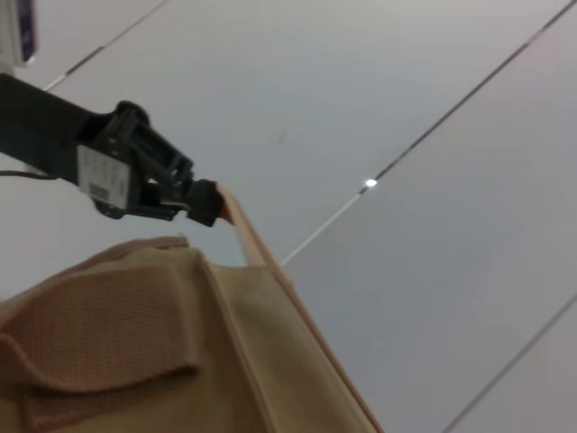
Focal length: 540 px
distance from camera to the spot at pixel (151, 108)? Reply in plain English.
Somewhere near 748 millimetres.
